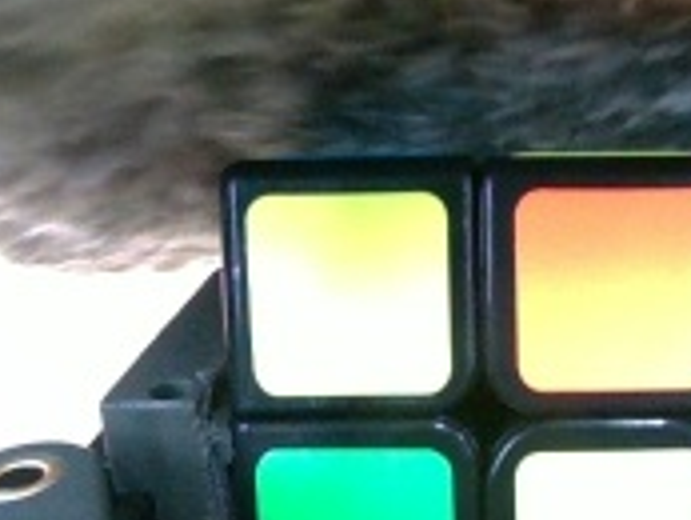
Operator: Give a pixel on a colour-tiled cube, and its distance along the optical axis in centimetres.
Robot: <613, 510>, 7 cm
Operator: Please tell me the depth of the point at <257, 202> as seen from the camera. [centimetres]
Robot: 8 cm.
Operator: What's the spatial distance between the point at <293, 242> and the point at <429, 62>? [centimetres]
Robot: 2 cm.
